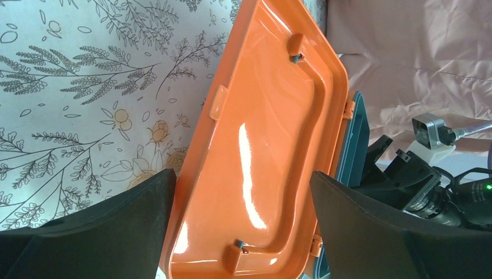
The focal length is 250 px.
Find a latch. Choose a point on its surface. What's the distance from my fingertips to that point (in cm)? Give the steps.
Where the fingertips would meet: at (243, 173), depth: about 14.9 cm
Latch: at (351, 104), depth: about 25.5 cm
Ahead = object depth - fingertip depth = 25.5 - 14.9 = 10.6 cm
Right of the fingertips: about 10.9 cm
Down from the fingertips: about -5.8 cm
Distance = sqrt(ahead^2 + right^2 + down^2) = sqrt(10.6^2 + 10.9^2 + (-5.8)^2) = 16.3 cm
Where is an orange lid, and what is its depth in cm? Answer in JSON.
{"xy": [241, 226], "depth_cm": 19.2}
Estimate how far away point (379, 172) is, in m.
0.40
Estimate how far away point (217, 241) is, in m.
0.17
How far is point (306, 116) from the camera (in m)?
0.24
